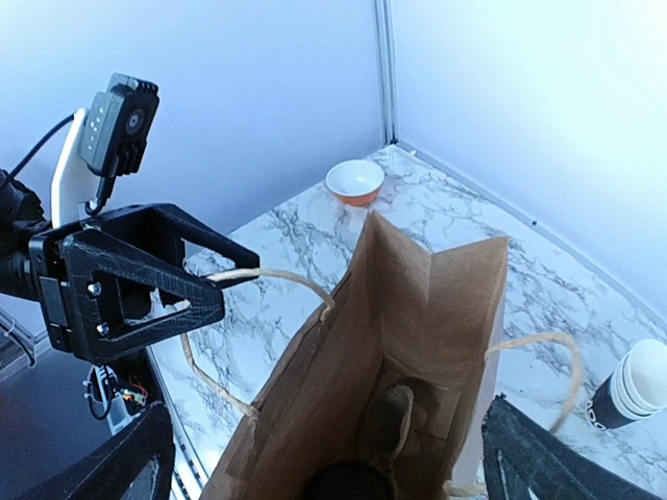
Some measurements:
Distance of the orange bowl located at <353, 179> from the lens? 75.3 centimeters
If you measured from the camera, would the takeout coffee located at <349, 484> or pixel <593, 43> be closer? the takeout coffee located at <349, 484>
Which is the more distant of pixel <220, 192> and pixel <611, 335>? pixel <220, 192>
How far is pixel <619, 342> from the orange bowl located at <353, 179>? 60.6 centimeters
What's the distance to pixel <603, 249> from the camera position? 52.6 centimeters
What is the range offset of pixel <113, 394> behind pixel <619, 342>? 7.1 centimeters
Find the depth of pixel <383, 102>. 84.2 centimeters
How long would a straight line from the takeout coffee located at <349, 484> to pixel <593, 43> be? 64.7 centimeters
